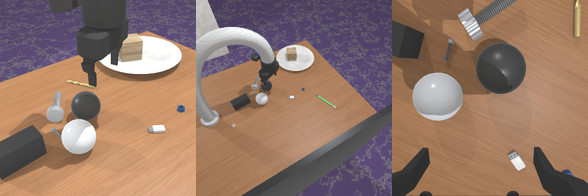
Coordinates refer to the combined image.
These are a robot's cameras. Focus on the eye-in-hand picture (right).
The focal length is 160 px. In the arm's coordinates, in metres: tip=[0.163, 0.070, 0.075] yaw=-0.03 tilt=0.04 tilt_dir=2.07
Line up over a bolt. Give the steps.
Bolt: pixel (448, 49)
Going straight down, the gripper lands at: (489, 106)
Error right in the picture ≈ -0.058 m
Error up in the picture ≈ 0.089 m
Picture right, in the arm's axes = (cos(yaw), sin(yaw)) = (cos(-0.03), sin(-0.03)) = (1.000, -0.030)
Picture up, in the arm's axes = (-sin(yaw), cos(yaw)) = (0.030, 1.000)
Move = error right · picture right + error up · picture up = -0.058 · (1.000, -0.030) + 0.089 · (0.030, 1.000) = (-0.055, 0.091) m
Goal = tip + move = (0.163, 0.070) + (-0.055, 0.091) = (0.108, 0.161) m
Distance to move = √((-0.055)² + 0.091²) = 0.106 m
Lined up before the move (within 0.02 m)? 0.106 ≥ 0.02, so no
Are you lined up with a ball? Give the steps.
Ball: pixel (501, 68)
Going straight down, the gripper lands at: (489, 106)
Error right in the picture ≈ 0.017 m
Error up in the picture ≈ 0.062 m
Picture right, in the arm's axes = (cos(yaw), sin(yaw)) = (cos(-0.03), sin(-0.03)) = (1.000, -0.030)
Picture up, in the arm's axes = (-sin(yaw), cos(yaw)) = (0.030, 1.000)
Move = error right · picture right + error up · picture up = 0.017 · (1.000, -0.030) + 0.062 · (0.030, 1.000) = (0.019, 0.061) m
Goal = tip + move = (0.163, 0.070) + (0.019, 0.061) = (0.182, 0.131) m
Distance to move = √(0.019² + 0.061²) = 0.064 m
Lined up (within 0.02 m)? 0.064 ≥ 0.02, so no
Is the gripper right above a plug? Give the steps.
Plug: pixel (516, 161)
Going straight down, the gripper lands at: (489, 106)
Error right in the picture ≈ 0.045 m
Error up in the picture ≈ -0.095 m
Picture right, in the arm's axes = (cos(yaw), sin(yaw)) = (cos(-0.03), sin(-0.03)) = (1.000, -0.030)
Picture up, in the arm's axes = (-sin(yaw), cos(yaw)) = (0.030, 1.000)
Move = error right · picture right + error up · picture up = 0.045 · (1.000, -0.030) + (-0.095) · (0.030, 1.000) = (0.042, -0.096) m
Goal = tip + move = (0.163, 0.070) + (0.042, -0.096) = (0.205, -0.026) m
Distance to move = √(0.042² + (-0.096)²) = 0.105 m
Lined up (within 0.02 m)? 0.105 ≥ 0.02, so no
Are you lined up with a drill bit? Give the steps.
Drill bit: pixel (577, 19)
Going straight down, the gripper lands at: (489, 106)
Error right in the picture ≈ 0.125 m
Error up in the picture ≈ 0.125 m
Picture right, in the arm's axes = (cos(yaw), sin(yaw)) = (cos(-0.03), sin(-0.03)) = (1.000, -0.030)
Picture up, in the arm's axes = (-sin(yaw), cos(yaw)) = (0.030, 1.000)
Move = error right · picture right + error up · picture up = 0.125 · (1.000, -0.030) + 0.125 · (0.030, 1.000) = (0.129, 0.121) m
Goal = tip + move = (0.163, 0.070) + (0.129, 0.121) = (0.292, 0.191) m
Distance to move = √(0.129² + 0.121²) = 0.177 m
Lined up (within 0.02 m)? 0.177 ≥ 0.02, so no
